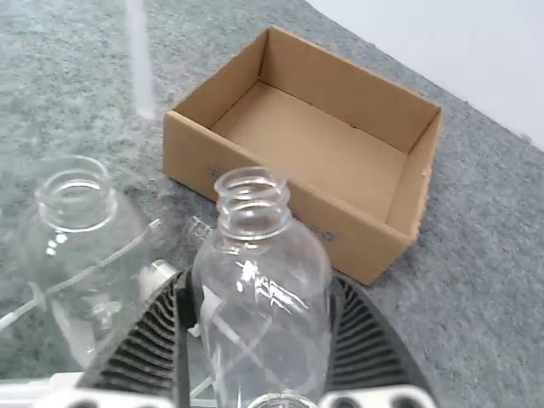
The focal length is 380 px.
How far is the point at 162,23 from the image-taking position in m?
0.354

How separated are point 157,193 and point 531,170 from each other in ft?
1.103

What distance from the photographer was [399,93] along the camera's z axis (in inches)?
11.63

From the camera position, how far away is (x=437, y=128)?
0.895 feet

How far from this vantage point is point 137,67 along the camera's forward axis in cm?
31.0

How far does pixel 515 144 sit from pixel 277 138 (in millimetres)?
249

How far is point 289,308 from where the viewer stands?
0.111 meters

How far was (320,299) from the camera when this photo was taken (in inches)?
4.53

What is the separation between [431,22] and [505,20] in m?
0.067

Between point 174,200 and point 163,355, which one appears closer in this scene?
point 163,355

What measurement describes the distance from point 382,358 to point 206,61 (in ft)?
1.013

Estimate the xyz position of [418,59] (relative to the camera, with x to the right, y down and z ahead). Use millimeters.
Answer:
(148, -155, 411)

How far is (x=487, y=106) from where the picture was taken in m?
0.396

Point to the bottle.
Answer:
(259,288)

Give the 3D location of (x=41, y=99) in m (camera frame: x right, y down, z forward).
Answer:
(-0.166, -0.073, 0.267)

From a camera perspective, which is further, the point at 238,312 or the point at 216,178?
the point at 216,178

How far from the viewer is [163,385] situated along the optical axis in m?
0.084

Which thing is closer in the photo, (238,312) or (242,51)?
(238,312)
